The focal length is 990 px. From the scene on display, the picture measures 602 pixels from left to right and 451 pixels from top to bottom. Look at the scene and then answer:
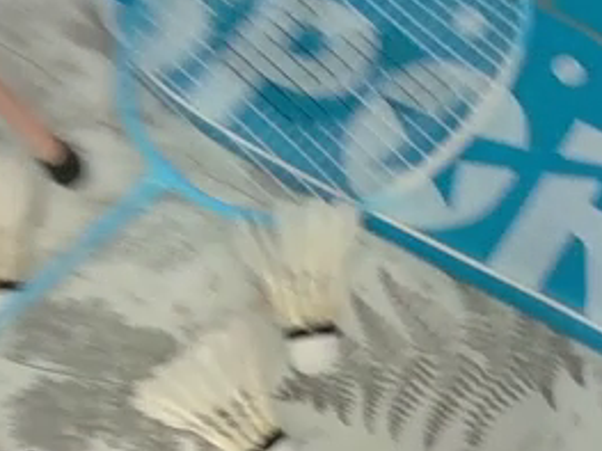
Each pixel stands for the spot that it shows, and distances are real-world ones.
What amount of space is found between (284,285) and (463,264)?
0.307 feet

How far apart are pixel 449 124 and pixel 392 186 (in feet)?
0.160

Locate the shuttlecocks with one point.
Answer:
(218, 394)

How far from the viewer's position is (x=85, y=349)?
0.519 m

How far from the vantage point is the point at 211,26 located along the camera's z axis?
1.897 ft

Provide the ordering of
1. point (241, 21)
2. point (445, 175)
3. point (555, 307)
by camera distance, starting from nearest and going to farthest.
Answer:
point (555, 307), point (445, 175), point (241, 21)

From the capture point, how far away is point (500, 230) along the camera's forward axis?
1.680 feet

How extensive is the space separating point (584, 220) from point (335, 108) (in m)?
0.147

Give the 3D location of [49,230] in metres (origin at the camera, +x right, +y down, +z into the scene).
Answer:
(-0.136, 0.004, 0.551)

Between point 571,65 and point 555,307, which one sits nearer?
point 555,307

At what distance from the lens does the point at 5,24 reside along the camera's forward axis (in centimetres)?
61.4

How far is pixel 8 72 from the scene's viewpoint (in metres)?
0.599

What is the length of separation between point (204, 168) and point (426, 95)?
0.127 metres

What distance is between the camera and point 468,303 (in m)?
0.511

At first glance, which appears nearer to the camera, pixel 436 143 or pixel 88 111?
pixel 436 143

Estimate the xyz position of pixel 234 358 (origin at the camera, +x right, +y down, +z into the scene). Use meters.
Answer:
(-0.030, 0.063, 0.462)

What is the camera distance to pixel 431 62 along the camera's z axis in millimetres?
560

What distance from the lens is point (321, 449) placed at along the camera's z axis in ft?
1.589
